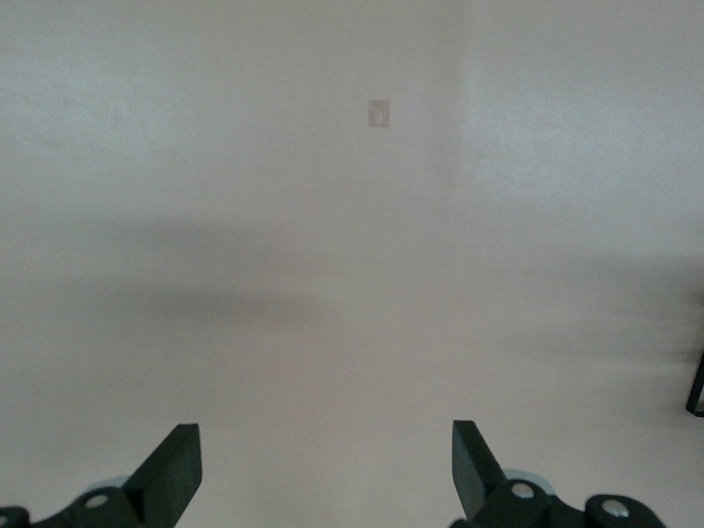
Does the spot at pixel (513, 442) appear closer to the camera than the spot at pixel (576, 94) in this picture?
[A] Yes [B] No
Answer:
B
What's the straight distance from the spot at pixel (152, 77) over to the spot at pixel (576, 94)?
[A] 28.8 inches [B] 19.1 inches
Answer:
B
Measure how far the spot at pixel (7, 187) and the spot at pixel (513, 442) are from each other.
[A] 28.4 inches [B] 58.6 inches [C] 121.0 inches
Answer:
A
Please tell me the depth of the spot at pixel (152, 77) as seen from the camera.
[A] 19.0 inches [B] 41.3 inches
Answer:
A
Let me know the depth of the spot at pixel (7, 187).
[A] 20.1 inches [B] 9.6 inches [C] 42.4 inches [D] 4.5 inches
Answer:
A
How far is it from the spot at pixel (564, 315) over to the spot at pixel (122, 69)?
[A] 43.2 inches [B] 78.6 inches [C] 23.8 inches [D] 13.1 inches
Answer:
C
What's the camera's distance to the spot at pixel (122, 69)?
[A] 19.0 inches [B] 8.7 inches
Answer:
A
